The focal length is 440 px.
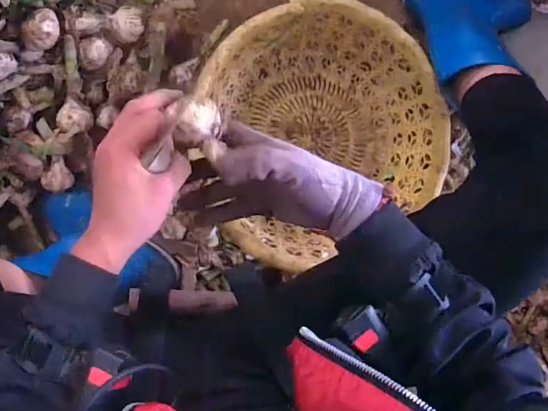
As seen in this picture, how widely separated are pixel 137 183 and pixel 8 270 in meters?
0.204

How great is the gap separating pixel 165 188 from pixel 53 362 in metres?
0.160

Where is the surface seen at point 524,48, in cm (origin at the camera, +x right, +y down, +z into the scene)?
(41.4, -22.8, 58.6)

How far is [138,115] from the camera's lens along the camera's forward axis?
317 millimetres

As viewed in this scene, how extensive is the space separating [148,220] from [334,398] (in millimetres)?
187

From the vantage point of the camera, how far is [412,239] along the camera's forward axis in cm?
33.5

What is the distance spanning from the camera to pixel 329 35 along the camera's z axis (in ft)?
1.972

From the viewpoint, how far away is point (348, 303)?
1.215 feet

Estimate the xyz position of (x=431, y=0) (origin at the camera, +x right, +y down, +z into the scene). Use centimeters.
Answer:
(24.4, -28.7, 56.4)

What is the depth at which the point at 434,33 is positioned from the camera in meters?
0.536

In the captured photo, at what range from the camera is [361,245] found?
0.359 meters

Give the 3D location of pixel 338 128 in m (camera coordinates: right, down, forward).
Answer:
(0.099, -0.114, 0.653)

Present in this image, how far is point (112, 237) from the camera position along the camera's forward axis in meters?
0.311

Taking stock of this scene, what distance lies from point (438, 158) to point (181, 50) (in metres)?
0.402

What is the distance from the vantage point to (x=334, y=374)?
9.87 inches

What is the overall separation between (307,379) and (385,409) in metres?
0.062

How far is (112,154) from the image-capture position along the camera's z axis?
0.308 meters

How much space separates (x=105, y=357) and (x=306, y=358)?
14.1cm
